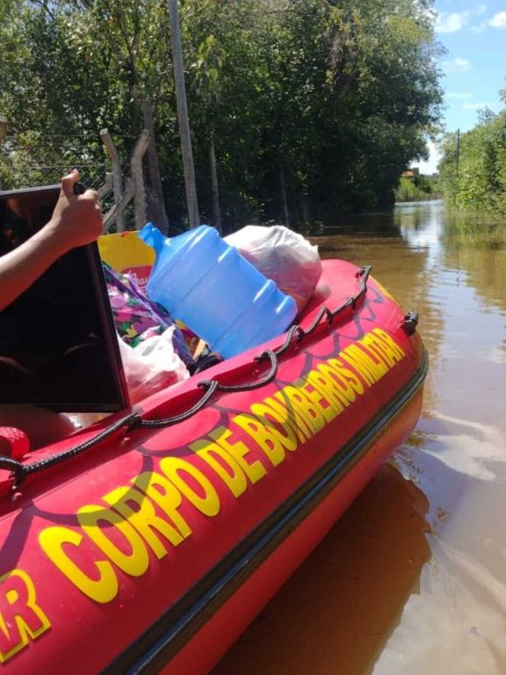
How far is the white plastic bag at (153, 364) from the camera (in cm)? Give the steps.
Edges: (119, 336), (134, 403)
Physical span ≈ 24.3 cm
Apparent span = √((134 − 119)² + (403 − 336)²) = 69 px
Focal length ≈ 670 px
Distance from the camera = focal length × physical span / apparent span = 670 × 24.3 / 69 = 236.0 cm
